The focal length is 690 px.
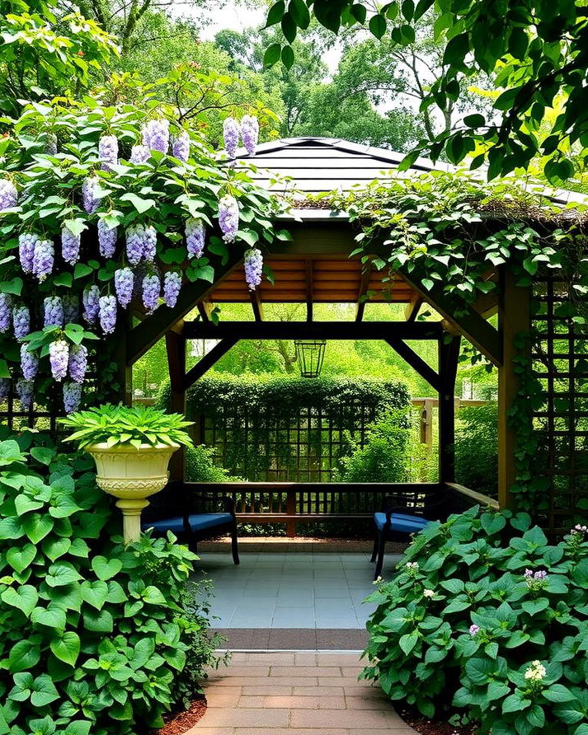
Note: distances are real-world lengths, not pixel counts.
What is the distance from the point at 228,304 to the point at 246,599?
731 centimetres

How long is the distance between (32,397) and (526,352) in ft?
9.70

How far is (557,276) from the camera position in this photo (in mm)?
4191

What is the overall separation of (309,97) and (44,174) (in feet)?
48.9

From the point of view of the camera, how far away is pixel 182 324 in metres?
7.18

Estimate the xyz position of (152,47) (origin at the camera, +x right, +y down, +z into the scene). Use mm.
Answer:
(-2682, -6094, 13071)

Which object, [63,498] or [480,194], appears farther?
[480,194]

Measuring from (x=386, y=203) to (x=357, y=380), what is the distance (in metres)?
4.62

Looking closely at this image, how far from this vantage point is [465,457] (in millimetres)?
7279

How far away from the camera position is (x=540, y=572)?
302 cm

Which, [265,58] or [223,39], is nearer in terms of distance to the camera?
[265,58]

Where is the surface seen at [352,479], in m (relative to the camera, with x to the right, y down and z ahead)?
(0.70, 1.33, 8.16)

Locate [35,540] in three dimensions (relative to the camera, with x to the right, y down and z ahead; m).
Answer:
(-1.13, 0.76, 3.00)

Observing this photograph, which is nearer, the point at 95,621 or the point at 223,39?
the point at 95,621

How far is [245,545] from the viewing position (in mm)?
7357

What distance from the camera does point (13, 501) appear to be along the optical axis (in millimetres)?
3213

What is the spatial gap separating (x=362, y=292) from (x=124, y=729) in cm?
431

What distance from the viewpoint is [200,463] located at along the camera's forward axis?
8187 millimetres

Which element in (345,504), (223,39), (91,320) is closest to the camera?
(91,320)

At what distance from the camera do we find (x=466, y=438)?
747cm

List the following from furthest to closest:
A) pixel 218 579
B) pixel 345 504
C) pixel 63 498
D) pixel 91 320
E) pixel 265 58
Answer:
pixel 345 504 > pixel 218 579 > pixel 91 320 > pixel 63 498 > pixel 265 58

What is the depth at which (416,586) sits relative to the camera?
133 inches

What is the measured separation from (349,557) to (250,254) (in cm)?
401
